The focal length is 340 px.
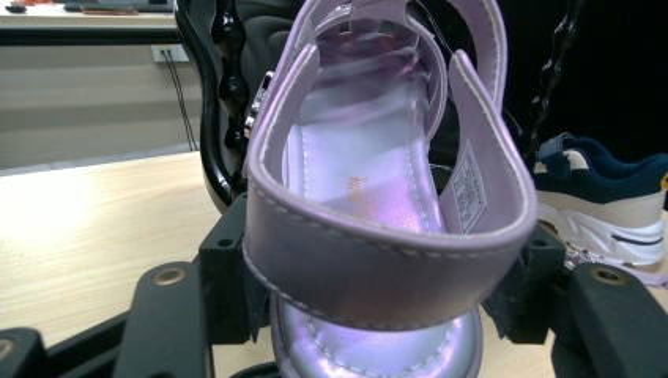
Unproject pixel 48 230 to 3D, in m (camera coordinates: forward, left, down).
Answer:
(0.339, 0.286, 0.041)

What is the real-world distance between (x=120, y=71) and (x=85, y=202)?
1072 mm

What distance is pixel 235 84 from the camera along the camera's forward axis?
0.564 ft

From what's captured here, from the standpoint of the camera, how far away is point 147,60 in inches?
48.96

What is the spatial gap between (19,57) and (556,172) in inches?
59.72

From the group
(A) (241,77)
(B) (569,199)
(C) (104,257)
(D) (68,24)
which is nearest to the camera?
(A) (241,77)

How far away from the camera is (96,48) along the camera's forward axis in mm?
1168

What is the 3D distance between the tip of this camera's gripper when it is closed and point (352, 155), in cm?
2.5

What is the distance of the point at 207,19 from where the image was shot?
319 millimetres

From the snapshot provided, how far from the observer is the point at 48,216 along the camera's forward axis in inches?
14.12

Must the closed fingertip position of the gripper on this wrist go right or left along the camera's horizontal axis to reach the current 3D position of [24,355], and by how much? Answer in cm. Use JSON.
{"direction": "left", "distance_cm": 5.7}

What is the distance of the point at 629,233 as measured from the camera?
321mm

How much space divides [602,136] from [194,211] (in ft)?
1.390

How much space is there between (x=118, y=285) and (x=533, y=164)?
1.210 feet

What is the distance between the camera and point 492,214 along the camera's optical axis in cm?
7.5

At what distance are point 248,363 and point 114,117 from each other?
1366mm

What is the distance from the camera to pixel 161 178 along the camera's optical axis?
43.3 cm

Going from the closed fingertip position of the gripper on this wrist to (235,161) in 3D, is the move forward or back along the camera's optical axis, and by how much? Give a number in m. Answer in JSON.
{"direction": "forward", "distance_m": 0.081}

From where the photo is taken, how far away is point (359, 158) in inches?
4.98

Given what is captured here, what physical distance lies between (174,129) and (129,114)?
0.163 metres

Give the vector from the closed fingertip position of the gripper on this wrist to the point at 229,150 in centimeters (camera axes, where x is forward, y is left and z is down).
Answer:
(7.7, 6.8, -2.9)

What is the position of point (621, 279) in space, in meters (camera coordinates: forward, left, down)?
(0.066, -0.056, 0.018)

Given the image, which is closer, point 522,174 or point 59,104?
point 522,174

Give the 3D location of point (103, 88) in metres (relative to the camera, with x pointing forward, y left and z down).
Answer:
(1.233, 0.841, -0.365)

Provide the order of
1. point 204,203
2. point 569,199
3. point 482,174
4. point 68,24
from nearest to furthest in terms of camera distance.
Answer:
point 482,174, point 569,199, point 204,203, point 68,24

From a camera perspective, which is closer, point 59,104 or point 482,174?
point 482,174

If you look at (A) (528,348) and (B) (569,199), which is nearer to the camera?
(A) (528,348)
